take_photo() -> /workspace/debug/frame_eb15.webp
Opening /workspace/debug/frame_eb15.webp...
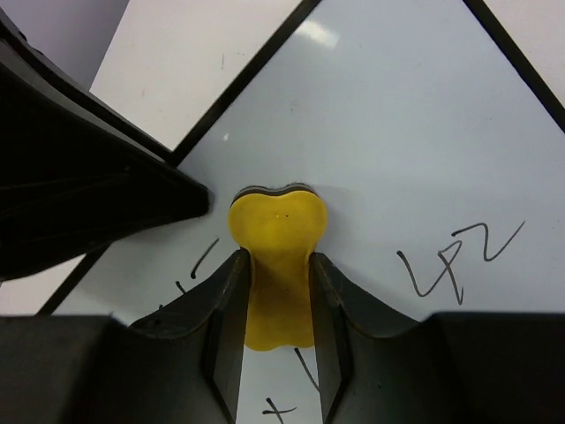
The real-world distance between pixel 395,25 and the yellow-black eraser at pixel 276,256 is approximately ten centimetres.
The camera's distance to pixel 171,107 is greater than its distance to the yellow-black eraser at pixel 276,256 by twenty-two centimetres.
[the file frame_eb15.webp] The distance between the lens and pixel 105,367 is three centimetres.
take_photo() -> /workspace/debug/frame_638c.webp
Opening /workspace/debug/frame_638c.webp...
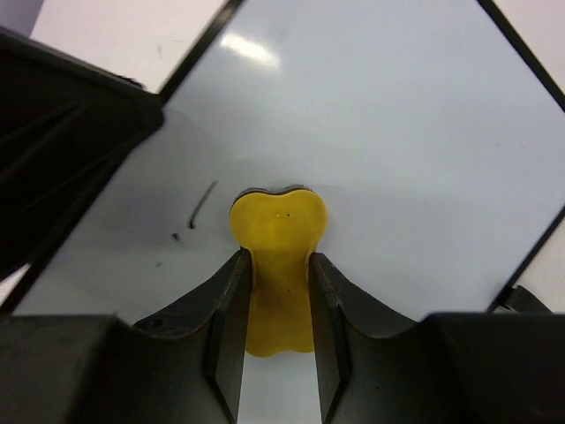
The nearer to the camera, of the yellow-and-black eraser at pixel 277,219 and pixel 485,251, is the yellow-and-black eraser at pixel 277,219.
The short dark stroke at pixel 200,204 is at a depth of fifteen centimetres.
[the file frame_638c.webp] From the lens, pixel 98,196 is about fourteen centimetres away.
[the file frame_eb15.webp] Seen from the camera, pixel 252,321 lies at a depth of fourteen centimetres.
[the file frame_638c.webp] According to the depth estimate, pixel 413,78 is seventeen centimetres from the camera.
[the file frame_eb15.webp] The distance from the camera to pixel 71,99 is twelve centimetres.
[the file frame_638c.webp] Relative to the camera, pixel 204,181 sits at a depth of fifteen centimetres.
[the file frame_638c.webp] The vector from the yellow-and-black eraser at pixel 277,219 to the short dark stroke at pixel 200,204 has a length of four centimetres.
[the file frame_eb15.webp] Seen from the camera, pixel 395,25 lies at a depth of fourteen centimetres.
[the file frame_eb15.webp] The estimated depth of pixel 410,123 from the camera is fifteen centimetres.
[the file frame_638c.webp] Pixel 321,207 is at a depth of fourteen centimetres.
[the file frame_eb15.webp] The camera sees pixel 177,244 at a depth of sixteen centimetres.
